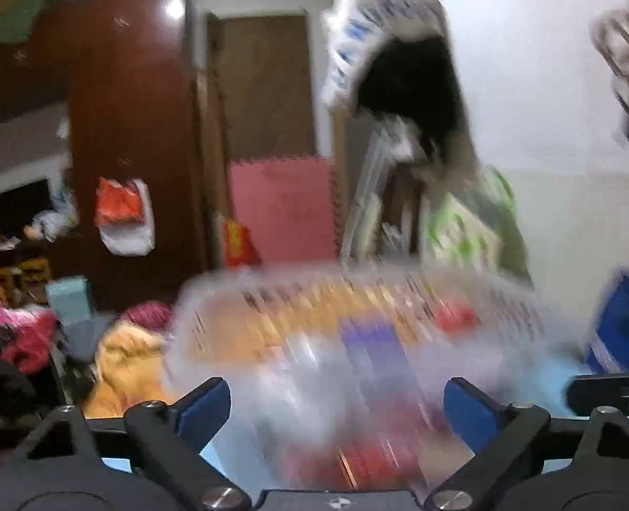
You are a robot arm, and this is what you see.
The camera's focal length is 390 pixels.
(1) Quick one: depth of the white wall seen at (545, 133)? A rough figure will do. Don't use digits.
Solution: eighty-seven centimetres
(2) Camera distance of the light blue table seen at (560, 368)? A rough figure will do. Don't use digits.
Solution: forty centimetres
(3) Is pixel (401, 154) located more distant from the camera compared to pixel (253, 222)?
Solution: nope
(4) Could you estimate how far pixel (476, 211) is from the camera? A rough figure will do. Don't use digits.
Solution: one hundred nine centimetres
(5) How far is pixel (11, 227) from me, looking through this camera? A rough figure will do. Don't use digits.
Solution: two hundred twenty-three centimetres
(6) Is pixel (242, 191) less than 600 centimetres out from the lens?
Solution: yep
